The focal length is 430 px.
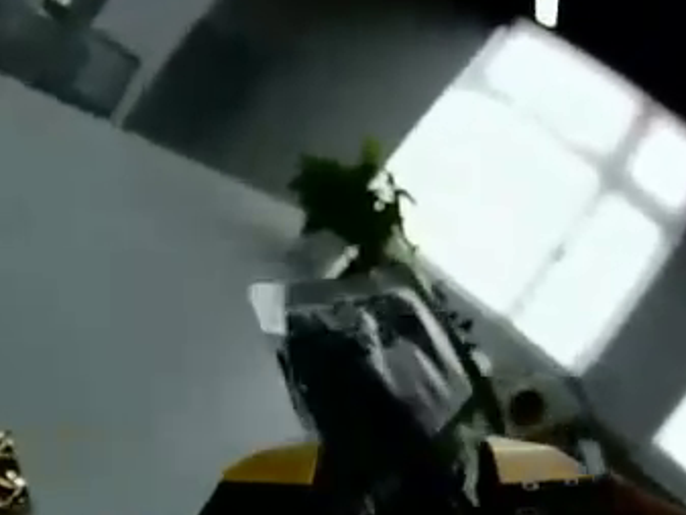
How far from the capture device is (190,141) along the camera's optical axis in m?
3.004

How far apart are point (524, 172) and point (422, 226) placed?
0.689 meters

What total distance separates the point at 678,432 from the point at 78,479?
2.872 m

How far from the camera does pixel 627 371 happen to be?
2.031m

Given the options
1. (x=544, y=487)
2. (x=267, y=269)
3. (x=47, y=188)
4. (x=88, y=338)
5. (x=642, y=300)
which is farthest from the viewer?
(x=642, y=300)

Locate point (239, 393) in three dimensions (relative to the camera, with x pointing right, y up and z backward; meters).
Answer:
(-0.119, -0.152, -0.463)

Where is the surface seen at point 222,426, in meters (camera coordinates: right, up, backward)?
(-0.122, -0.165, -0.394)

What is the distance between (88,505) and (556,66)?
2913mm

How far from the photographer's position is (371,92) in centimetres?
264.4

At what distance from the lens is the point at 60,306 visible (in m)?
0.364

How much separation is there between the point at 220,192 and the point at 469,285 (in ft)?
5.291

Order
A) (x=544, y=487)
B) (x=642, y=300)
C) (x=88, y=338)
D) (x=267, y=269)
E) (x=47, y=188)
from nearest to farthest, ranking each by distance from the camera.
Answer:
(x=544, y=487)
(x=88, y=338)
(x=47, y=188)
(x=267, y=269)
(x=642, y=300)

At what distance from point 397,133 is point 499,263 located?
1.003 meters

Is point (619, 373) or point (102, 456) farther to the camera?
point (619, 373)

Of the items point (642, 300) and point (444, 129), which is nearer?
point (642, 300)

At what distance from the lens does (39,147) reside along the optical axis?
0.598 m

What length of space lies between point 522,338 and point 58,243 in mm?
2316

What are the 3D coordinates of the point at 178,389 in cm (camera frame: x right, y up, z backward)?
(-16.7, -13.0, -39.7)

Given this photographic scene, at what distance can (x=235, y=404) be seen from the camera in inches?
17.37

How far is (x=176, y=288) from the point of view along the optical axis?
1.892 ft

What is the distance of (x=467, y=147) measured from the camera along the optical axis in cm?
245.5

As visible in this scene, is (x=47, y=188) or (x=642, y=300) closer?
(x=47, y=188)

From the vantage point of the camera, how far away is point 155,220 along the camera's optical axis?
0.731 m
